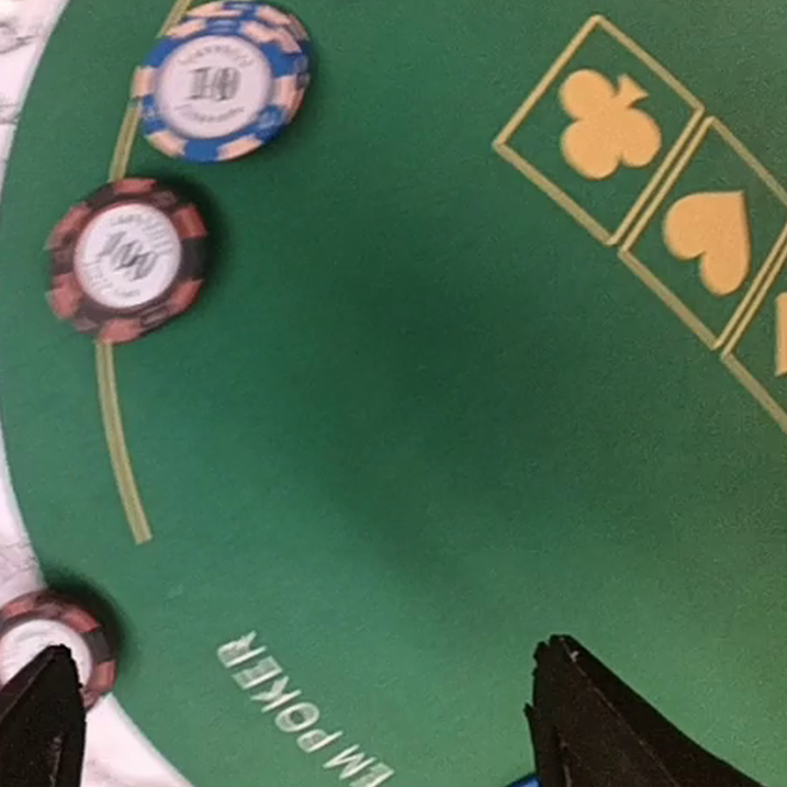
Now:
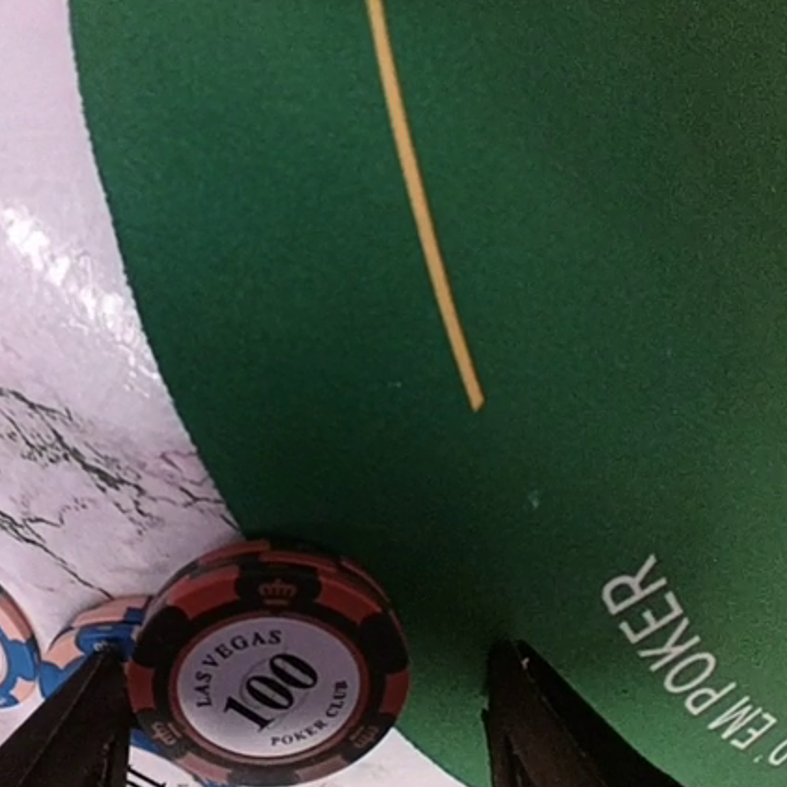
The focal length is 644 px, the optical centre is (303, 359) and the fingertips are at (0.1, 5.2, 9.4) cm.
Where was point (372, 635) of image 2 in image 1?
[93, 640]
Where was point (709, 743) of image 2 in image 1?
[328, 779]
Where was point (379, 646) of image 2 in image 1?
[97, 647]
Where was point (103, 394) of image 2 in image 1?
out of view
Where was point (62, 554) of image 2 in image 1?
out of view
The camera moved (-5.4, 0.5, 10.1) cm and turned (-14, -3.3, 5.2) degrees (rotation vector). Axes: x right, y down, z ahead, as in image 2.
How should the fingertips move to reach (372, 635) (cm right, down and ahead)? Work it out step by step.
Match in image 1: (93, 640)
Lens distortion: too large to triangulate
Depth ≈ 8.0 cm
Right of the camera ≈ 0.9 cm
Down from the camera ≈ 3.7 cm
Offset = (right, down, depth) − fingertips = (0.9, 3.7, 8.0) − (0.1, 5.2, 9.4) = (0.8, -1.5, -1.4) cm
Is that point where the fingertips would close? no
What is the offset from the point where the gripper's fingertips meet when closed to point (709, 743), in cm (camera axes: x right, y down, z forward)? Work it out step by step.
Match in image 1: (328, 779)
Lens distortion: too large to triangulate
Depth ≈ 9.9 cm
Right of the camera ≈ 8.5 cm
Down from the camera ≈ 8.0 cm
Offset = (right, down, depth) − fingertips = (8.5, 8.0, 9.9) − (0.1, 5.2, 9.4) = (8.4, 2.8, 0.5) cm
Is that point where the fingertips would close? no
